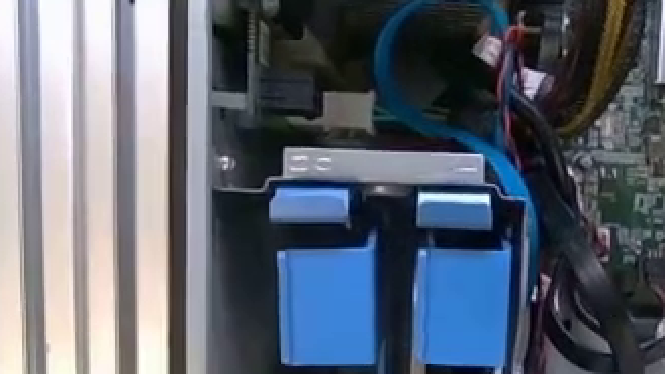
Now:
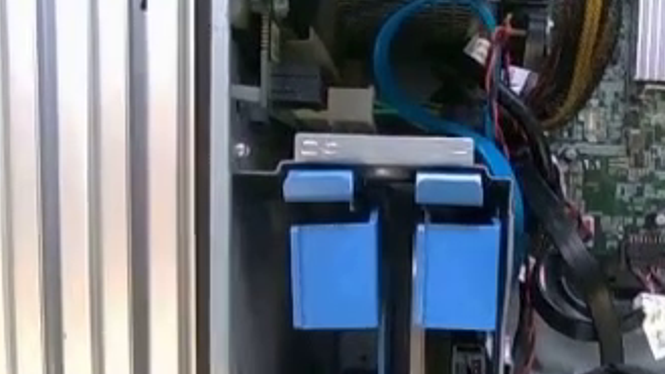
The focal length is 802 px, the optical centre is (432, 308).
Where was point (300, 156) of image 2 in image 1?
[289, 173]
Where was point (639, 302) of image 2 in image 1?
[664, 330]
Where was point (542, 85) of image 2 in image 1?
[558, 90]
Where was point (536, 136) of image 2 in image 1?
[551, 145]
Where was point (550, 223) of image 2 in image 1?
[566, 243]
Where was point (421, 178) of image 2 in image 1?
[424, 199]
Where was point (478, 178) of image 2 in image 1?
[487, 199]
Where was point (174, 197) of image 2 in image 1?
[164, 203]
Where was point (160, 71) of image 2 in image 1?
[150, 70]
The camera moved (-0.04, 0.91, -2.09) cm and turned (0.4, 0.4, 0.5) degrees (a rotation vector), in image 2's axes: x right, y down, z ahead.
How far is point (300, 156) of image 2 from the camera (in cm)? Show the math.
Same point in image 1: (289, 173)
Lens distortion: small
Corrected for the turn = (289, 173) rotated by (-0.4, -0.4, -0.5) degrees = (282, 180)
Parallax in y = 180 − 156 = 24 px
Pixels from centre = 180 − 308 = -128 px
Depth = (focal length × move down − pixels from centre × move ahead) / parallax = (802 × 0.91 − (-128) × (-2.09)) / 24 = (729.82 − 267.52) / 24 = 462.3 / 24 = 19.3 cm
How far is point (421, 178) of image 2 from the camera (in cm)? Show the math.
Same point in image 1: (424, 199)
Lens distortion: small
Corrected for the turn = (424, 199) rotated by (-0.4, -0.4, -0.5) degrees = (417, 205)
Parallax in y = 205 − 178 = 27 px
Pixels from centre = 205 − 308 = -103 px
Depth = (focal length × move down − pixels from centre × move ahead) / parallax = (802 × 0.91 − (-103) × (-2.09)) / 27 = (729.82 − 215.27) / 27 = 514.55 / 27 = 19.1 cm
